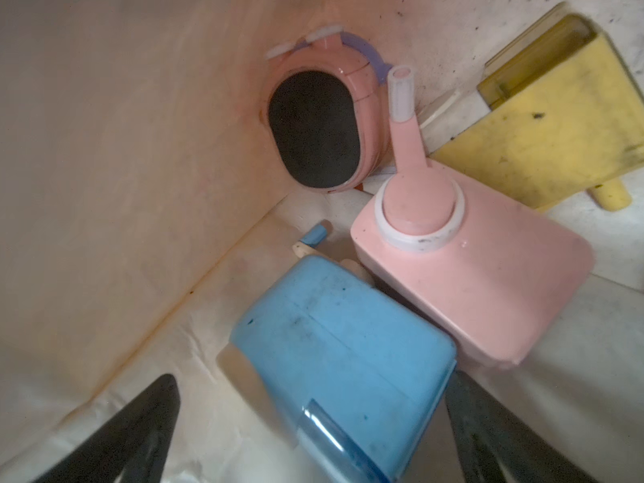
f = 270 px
The spot at pixel x=424, y=371 and the spot at pixel x=76, y=444: which is further from the camera?
The spot at pixel x=76, y=444.

The spot at pixel x=459, y=129 vs the spot at pixel x=386, y=350: how much deeper into the scene is the first (mm)?
34 millimeters.

Give me the depth of the spot at pixel x=524, y=393. Use mm.
133 millimeters.

Can you tell how far the spot at pixel x=423, y=345 is from the camera (mm)?
98 millimeters.

depth from camera for the spot at pixel x=458, y=436
Use mm.
92 millimeters.

